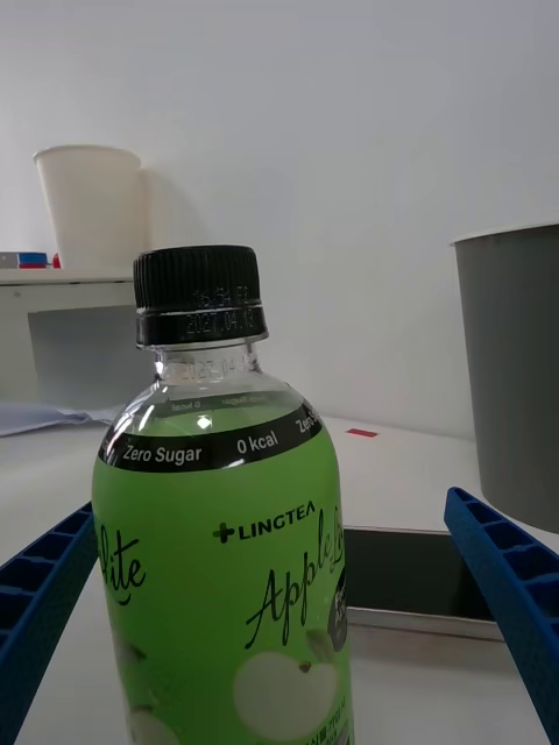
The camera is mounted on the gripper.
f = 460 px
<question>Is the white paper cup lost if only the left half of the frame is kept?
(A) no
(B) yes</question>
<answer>A</answer>
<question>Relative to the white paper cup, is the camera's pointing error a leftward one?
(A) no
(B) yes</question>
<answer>A</answer>
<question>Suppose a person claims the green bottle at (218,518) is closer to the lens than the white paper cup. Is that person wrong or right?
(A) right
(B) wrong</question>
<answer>A</answer>
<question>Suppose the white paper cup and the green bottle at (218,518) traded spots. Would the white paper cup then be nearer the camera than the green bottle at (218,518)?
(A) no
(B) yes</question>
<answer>B</answer>
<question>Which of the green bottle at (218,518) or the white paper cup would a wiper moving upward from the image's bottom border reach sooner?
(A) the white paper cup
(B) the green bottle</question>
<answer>B</answer>
